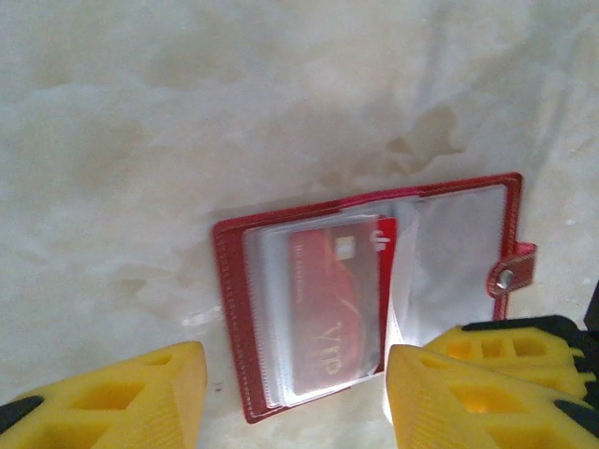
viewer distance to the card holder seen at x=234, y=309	16.6 cm.
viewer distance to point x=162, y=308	15.6 cm.
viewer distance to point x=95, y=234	14.0 cm.
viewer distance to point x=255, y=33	13.9 cm.
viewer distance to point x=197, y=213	15.1 cm.
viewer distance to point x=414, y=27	16.0 cm.
